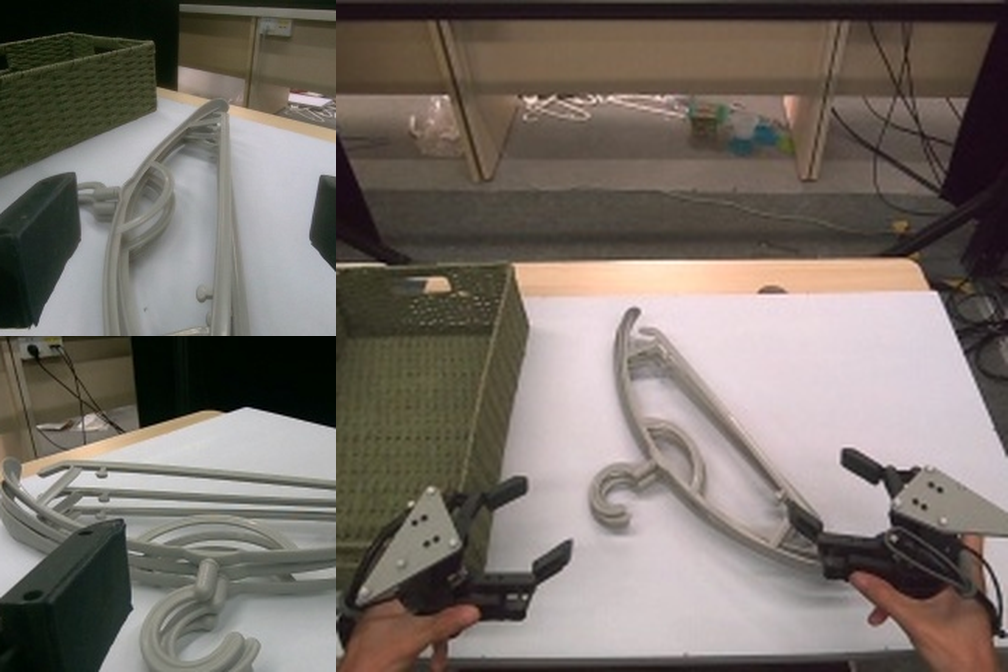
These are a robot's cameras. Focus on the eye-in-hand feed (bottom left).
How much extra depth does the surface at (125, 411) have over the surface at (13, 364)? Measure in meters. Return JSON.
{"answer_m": 0.445}

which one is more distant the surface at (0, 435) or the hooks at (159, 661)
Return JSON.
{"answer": "surface at (0, 435)"}

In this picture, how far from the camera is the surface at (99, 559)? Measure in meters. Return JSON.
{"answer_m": 0.088}

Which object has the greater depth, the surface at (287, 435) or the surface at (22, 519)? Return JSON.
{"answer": "surface at (287, 435)"}

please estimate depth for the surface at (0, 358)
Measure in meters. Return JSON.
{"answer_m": 1.514}

